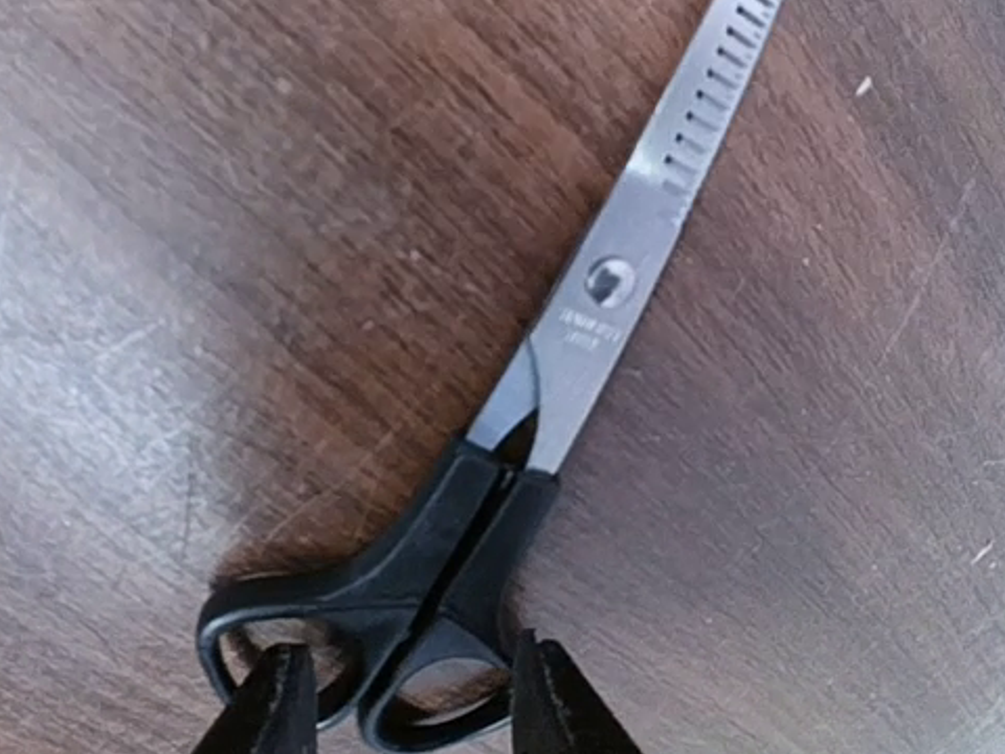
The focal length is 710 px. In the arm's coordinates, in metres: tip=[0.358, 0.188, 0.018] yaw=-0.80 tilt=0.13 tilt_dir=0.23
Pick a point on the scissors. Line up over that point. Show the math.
Scissors: pixel (413, 604)
Going straight down, the gripper lands at: (411, 659)
Gap right in the image ≈ 0.001 m
Gap up in the image ≈ 0.011 m
Image right, in the arm's axes = (cos(yaw), sin(yaw)) = (cos(-0.80), sin(-0.80)) = (0.697, -0.717)
Image up, in the arm's axes = (-sin(yaw), cos(yaw)) = (0.717, 0.697)
Move = gap right · image right + gap up · image up = 0.001 · (0.697, -0.717) + 0.011 · (0.717, 0.697) = (0.009, 0.007) m
Target = tip + move = (0.358, 0.188) + (0.009, 0.007) = (0.367, 0.195) m
Length of the move = √(0.009² + 0.007²) = 0.011 m
Already lined up (within 0.02 m)? 0.011 < 0.02, so yes
